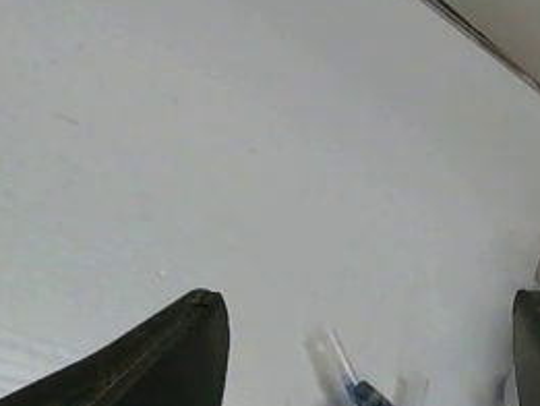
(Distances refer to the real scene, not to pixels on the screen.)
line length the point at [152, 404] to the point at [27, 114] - 28.5 cm.
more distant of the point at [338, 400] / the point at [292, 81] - The point at [292, 81].
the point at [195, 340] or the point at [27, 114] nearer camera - The point at [195, 340].
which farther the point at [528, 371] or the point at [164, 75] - The point at [164, 75].
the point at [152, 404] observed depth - 10.7 cm.
